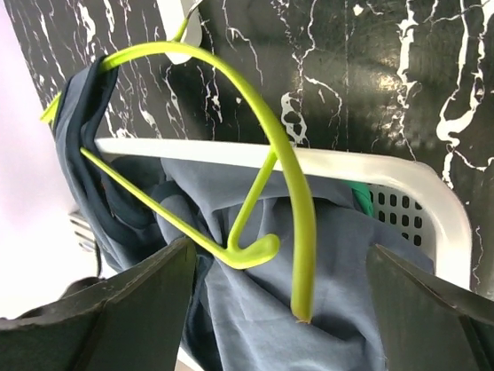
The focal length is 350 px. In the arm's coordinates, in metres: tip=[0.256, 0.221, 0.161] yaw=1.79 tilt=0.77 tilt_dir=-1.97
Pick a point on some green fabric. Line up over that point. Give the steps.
Green fabric: at (361, 191)
Spot straight below the gripper: (279, 249)
Error right in the picture ≈ -0.025 m (measured parallel to the ground, though from here the point appears right of the landing spot)
Error up in the picture ≈ -0.025 m (measured parallel to the ground, though from here the point appears above the landing spot)
Picture right, in the arm's axes = (cos(yaw), sin(yaw)) = (cos(1.79), sin(1.79)) = (-0.217, 0.976)
Picture up, in the arm's axes = (-sin(yaw), cos(yaw)) = (-0.976, -0.217)
Move = error right · picture right + error up · picture up = -0.025 · (-0.217, 0.976) + (-0.025) · (-0.976, -0.217) = (0.030, -0.019) m
New position = tip + move = (0.256, 0.221) + (0.030, -0.019) = (0.286, 0.202) m
Length of the move = √(0.030² + (-0.019)²) = 0.036 m
Already lined up (within 0.02 m)? 0.036 ≥ 0.02, so no
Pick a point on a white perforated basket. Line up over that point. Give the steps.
White perforated basket: at (432, 211)
Spot straight below the gripper: (279, 249)
Error right in the picture ≈ 0.049 m
Error up in the picture ≈ 0.017 m
Picture right, in the arm's axes = (cos(yaw), sin(yaw)) = (cos(1.79), sin(1.79)) = (-0.217, 0.976)
Picture up, in the arm's axes = (-sin(yaw), cos(yaw)) = (-0.976, -0.217)
Move = error right · picture right + error up · picture up = 0.049 · (-0.217, 0.976) + 0.017 · (-0.976, -0.217) = (-0.027, 0.044) m
New position = tip + move = (0.256, 0.221) + (-0.027, 0.044) = (0.229, 0.265) m
Length of the move = √((-0.027)² + 0.044²) = 0.052 m
Already lined up (within 0.02 m)? 0.052 ≥ 0.02, so no
